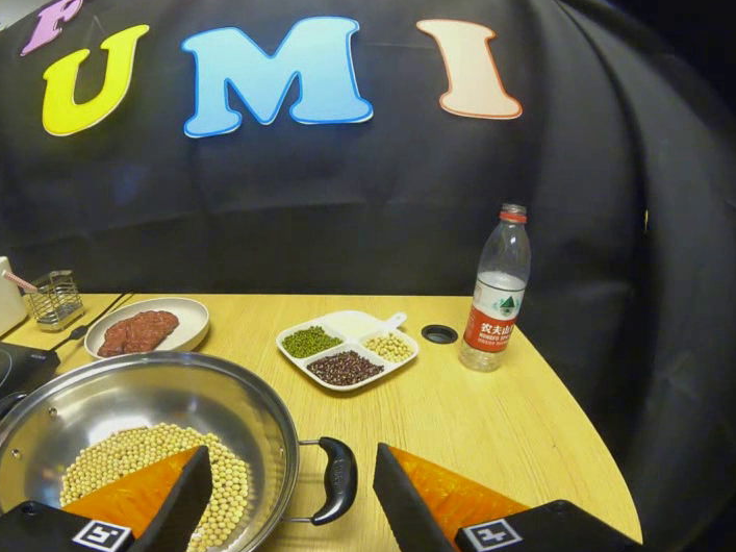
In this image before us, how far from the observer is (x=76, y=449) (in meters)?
0.185

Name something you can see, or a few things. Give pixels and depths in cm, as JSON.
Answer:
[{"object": "table", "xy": [510, 430], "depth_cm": 30.9}]

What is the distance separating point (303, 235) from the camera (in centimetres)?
61.8

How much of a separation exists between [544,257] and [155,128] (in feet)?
2.743

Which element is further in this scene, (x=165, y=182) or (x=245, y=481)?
(x=165, y=182)

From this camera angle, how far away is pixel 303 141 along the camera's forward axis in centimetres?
55.5

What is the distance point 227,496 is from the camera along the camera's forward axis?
0.193m

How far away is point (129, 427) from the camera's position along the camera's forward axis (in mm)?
239

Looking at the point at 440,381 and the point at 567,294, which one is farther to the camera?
the point at 567,294

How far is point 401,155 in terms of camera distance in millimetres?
578

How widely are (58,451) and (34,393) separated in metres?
0.072

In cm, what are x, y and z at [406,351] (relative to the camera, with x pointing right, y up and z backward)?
(5.4, -11.2, -43.6)

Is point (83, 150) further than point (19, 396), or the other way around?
point (83, 150)

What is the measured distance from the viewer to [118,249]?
1.917ft

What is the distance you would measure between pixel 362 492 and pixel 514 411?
0.211 m

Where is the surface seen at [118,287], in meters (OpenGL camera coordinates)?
(-0.571, -0.016, -0.614)

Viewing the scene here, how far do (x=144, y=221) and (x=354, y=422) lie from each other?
604 millimetres

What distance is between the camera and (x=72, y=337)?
36.0 cm
